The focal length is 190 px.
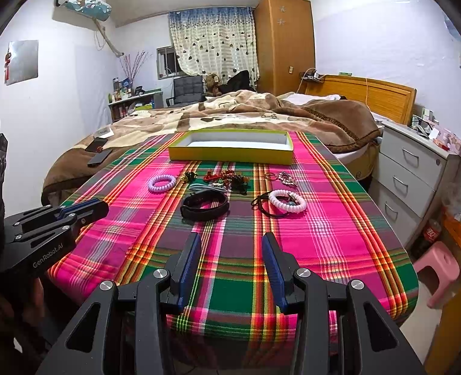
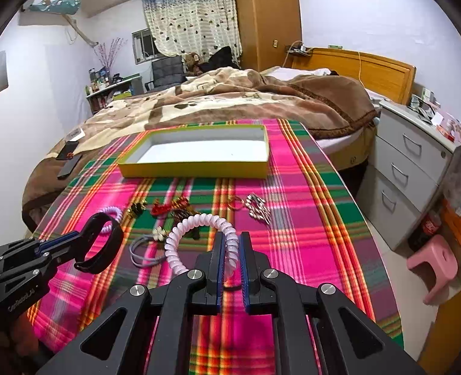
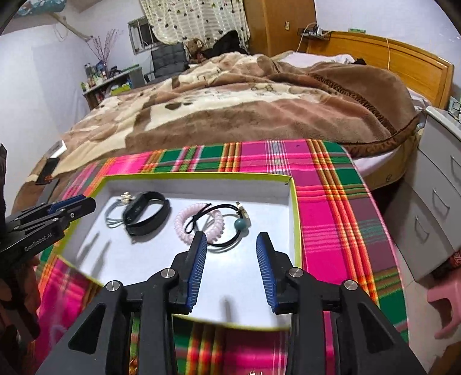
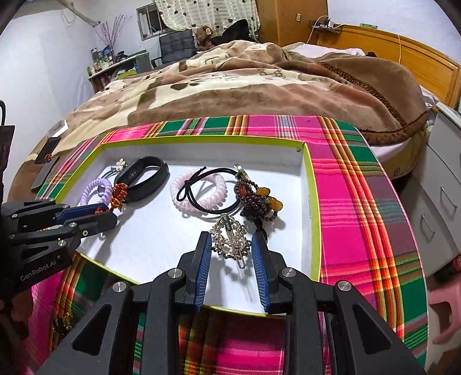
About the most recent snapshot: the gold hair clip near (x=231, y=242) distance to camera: 4.8 inches
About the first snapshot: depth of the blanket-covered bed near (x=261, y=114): 44.8 inches
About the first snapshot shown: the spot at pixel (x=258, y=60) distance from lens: 89.7 inches
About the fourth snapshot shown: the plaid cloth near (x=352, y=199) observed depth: 6.0 inches
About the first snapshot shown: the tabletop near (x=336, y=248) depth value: 7.2 inches
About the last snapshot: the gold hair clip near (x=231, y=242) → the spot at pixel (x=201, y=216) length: 1.8 inches
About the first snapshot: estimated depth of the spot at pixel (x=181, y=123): 38.9 inches
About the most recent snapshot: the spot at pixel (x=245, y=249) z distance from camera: 4.8 inches
